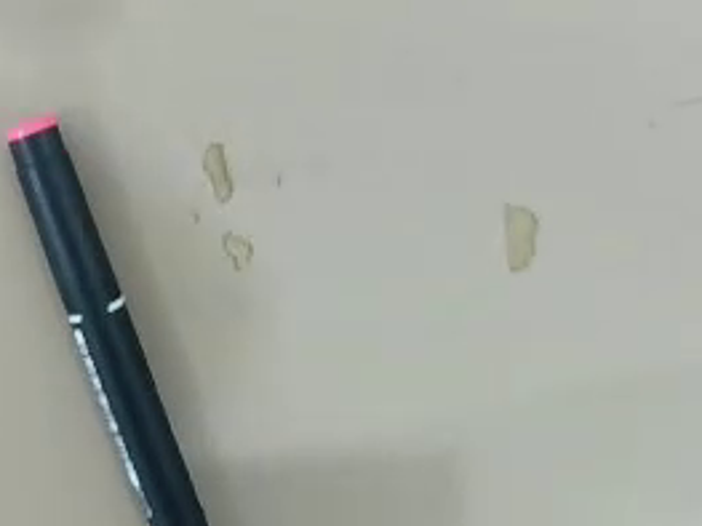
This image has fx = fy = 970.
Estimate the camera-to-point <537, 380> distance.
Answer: 19.1cm
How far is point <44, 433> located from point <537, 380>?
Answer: 9.7cm
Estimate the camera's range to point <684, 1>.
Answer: 18.6cm
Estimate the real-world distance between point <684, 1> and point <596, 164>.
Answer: 4.0cm
